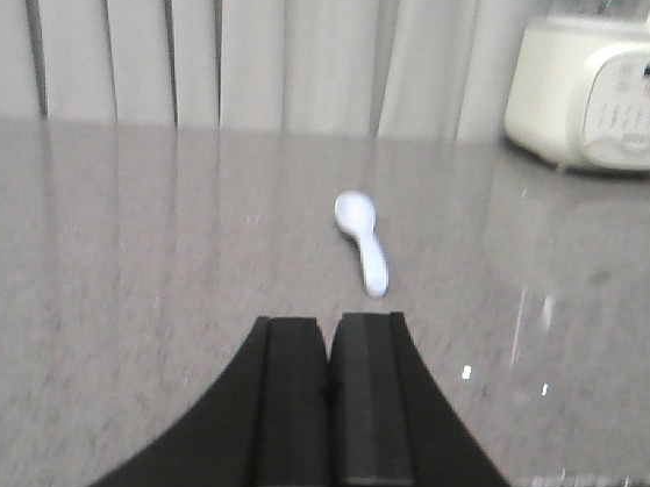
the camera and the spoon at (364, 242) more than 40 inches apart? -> no
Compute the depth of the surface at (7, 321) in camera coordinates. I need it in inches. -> around 14.2 inches
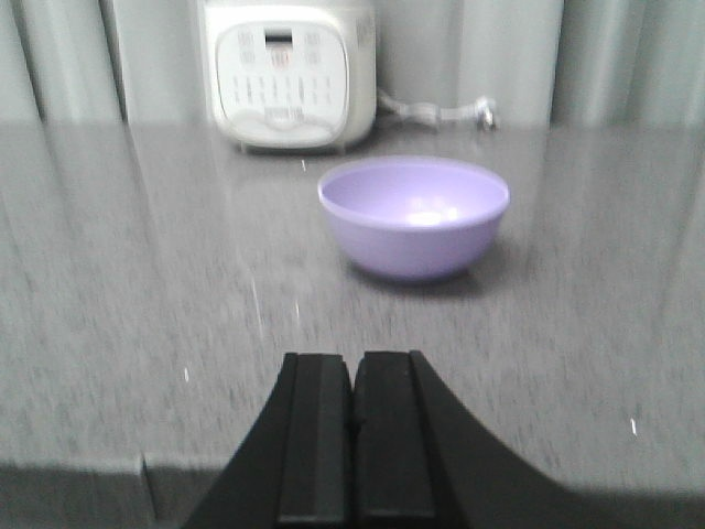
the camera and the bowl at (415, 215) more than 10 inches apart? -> yes
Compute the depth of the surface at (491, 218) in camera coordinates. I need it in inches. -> around 13.6 inches
